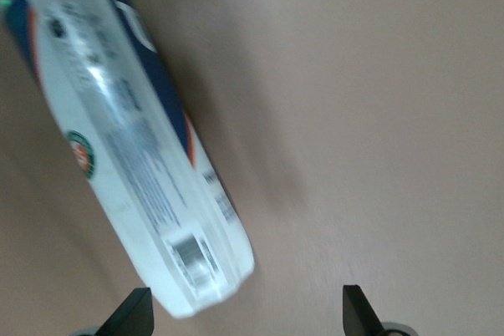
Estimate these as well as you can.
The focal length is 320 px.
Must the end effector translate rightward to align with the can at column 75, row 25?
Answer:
No.
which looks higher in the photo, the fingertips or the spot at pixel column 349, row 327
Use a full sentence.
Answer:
The fingertips are higher in the photo.
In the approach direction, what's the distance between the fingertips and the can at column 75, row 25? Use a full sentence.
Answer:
The forward offset of the can at column 75, row 25 from the gripper's fingertips along the gripper's pointing direction is 24 millimeters.
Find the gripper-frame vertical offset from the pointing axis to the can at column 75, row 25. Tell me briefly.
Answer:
Shift 137 millimeters up.
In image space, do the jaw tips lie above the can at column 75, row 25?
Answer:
No.
